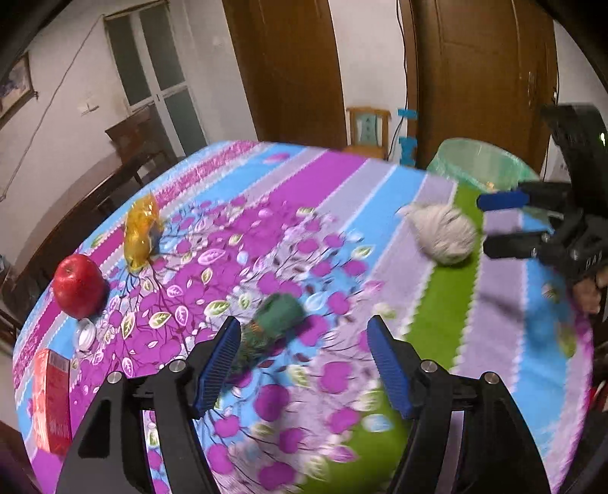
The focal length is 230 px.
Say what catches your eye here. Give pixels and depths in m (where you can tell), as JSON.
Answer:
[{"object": "green-lined trash bin", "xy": [483, 160], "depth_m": 0.362}, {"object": "red apple", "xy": [79, 286]}, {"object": "tablecloth", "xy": [327, 179], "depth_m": 0.292}, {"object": "grey wad", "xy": [443, 232], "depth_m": 0.167}, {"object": "crumpled yellow wrapper", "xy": [141, 232], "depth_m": 0.231}, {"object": "small white cap", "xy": [86, 333]}]

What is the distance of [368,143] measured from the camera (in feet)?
4.265

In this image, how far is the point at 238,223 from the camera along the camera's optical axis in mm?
254

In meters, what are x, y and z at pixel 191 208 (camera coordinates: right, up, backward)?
(-0.158, 0.072, -0.298)

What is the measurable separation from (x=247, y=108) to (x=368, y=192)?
1.917 m

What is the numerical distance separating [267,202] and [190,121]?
7.266 feet

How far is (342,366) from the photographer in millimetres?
139

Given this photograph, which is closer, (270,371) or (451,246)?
(270,371)

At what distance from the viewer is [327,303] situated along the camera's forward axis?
0.565 ft

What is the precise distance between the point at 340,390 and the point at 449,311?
0.099 meters

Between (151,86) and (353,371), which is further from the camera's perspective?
(151,86)

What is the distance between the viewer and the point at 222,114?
72.33 inches

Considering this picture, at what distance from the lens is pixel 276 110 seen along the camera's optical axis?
1727 millimetres

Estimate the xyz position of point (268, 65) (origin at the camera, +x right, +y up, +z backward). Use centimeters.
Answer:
(-28.2, 156.1, -139.4)

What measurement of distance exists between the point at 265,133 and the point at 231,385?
6.799 ft

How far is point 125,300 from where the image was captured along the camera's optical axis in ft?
0.665

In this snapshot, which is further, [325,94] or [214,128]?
[214,128]

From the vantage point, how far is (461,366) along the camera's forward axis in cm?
11.9
